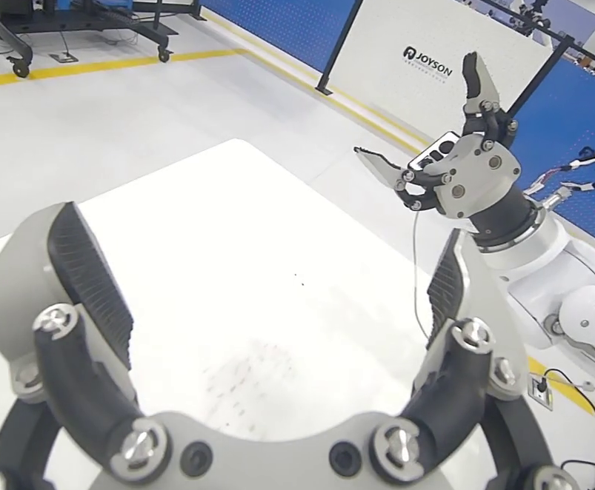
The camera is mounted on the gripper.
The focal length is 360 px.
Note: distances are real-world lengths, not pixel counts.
Euclidean distance the spot at pixel x=444, y=197 to the spot at pixel x=218, y=87 ... 234 cm
Euclidean distance the spot at pixel x=255, y=388 to the spot at pixel x=448, y=63 ... 287 cm
Euclidean distance the spot at pixel x=210, y=12 to the spot at pixel x=304, y=271 ... 355 cm
